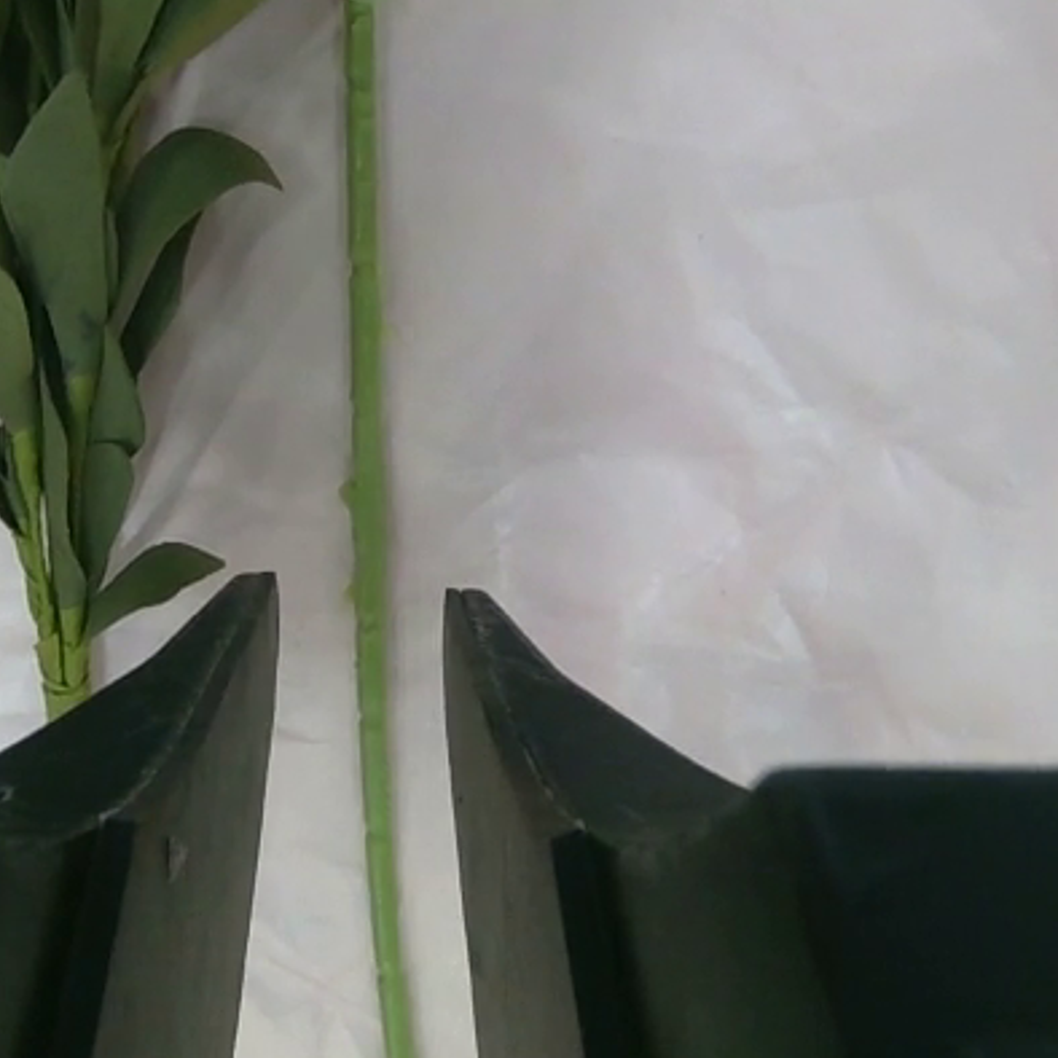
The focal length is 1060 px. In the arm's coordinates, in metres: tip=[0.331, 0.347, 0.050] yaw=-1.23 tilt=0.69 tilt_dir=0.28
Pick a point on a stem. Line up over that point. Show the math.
Stem: pixel (366, 487)
Spot straight below the gripper: (349, 560)
Error right in the picture: about 0.002 m
Error up in the picture: about 0.012 m
Picture right, in the arm's axes = (cos(yaw), sin(yaw)) = (cos(-1.23), sin(-1.23)) = (0.334, -0.942)
Picture up, in the arm's axes = (-sin(yaw), cos(yaw)) = (0.942, 0.334)
Move = error right * picture right + error up * picture up = 0.002 * (0.334, -0.942) + 0.012 * (0.942, 0.334) = (0.012, 0.002) m
Target = tip + move = (0.331, 0.347) + (0.012, 0.002) = (0.343, 0.349) m
Distance to move = sqrt(0.012^2 + 0.002^2) = 0.012 m
Already lined up (within 0.02 m)? 0.012 < 0.02, so yes
